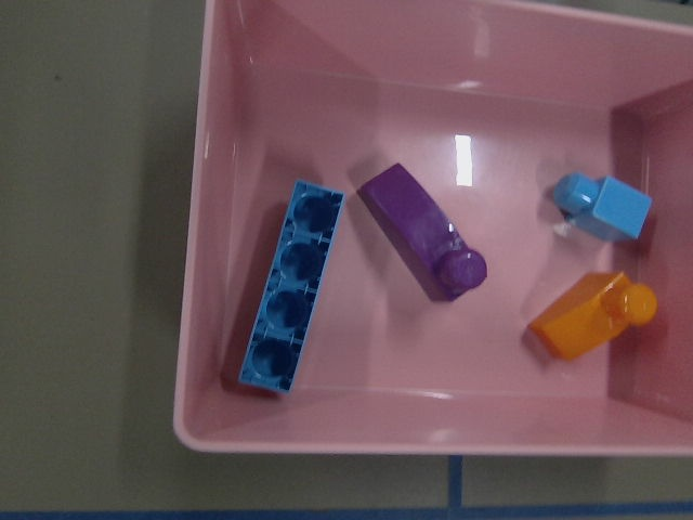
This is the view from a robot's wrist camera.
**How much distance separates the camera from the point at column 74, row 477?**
Around 31.9 centimetres.

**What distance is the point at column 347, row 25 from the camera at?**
Around 29.5 centimetres.

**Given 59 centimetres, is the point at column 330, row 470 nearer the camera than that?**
Yes.

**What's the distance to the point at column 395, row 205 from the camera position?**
Around 32.2 centimetres.

